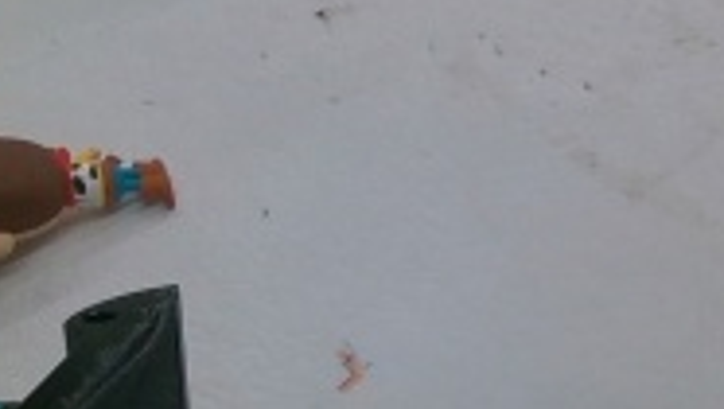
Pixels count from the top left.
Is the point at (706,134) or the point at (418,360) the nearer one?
The point at (418,360) is closest.
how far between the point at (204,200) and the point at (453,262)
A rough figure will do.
approx 68 millimeters
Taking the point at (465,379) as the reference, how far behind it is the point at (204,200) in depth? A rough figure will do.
Looks like 41 millimeters.
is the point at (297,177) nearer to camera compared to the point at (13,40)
Yes
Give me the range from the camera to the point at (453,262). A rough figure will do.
208 millimeters, roughly.
